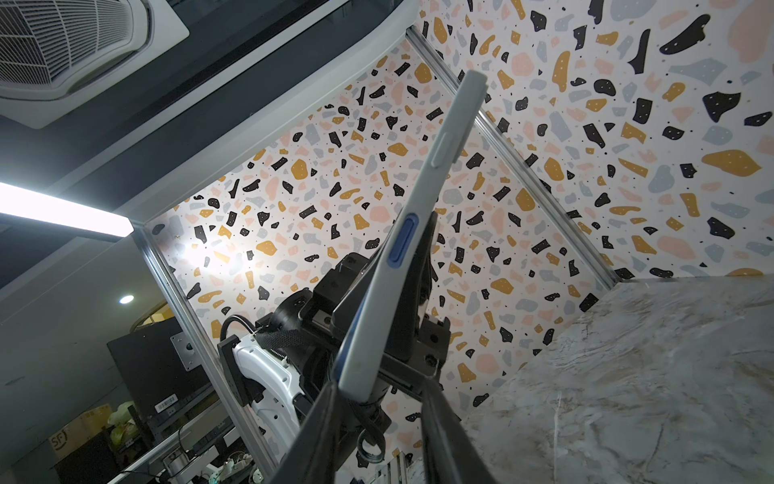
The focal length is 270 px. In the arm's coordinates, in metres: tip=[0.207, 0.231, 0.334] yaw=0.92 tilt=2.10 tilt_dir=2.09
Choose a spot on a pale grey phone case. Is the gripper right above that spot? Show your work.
Pale grey phone case: at (418, 196)
Spot straight below the gripper: below the image
Gap right in the image ~ 0.049 m
Gap up in the image ~ -0.003 m
Image right, in the arm's axes = (cos(yaw), sin(yaw)) = (cos(0.92), sin(0.92)) = (0.606, 0.796)
Image up, in the arm's axes = (-sin(yaw), cos(yaw)) = (-0.796, 0.606)
Move = gap right * image right + gap up * image up = 0.049 * (0.606, 0.796) + (-0.003) * (-0.796, 0.606) = (0.032, 0.037) m
Target = tip + move = (0.207, 0.231) + (0.032, 0.037) = (0.239, 0.268) m
Distance to move = sqrt(0.032**2 + 0.037**2) = 0.049 m
Lined up (within 0.02 m)? 0.049 >= 0.02, so no
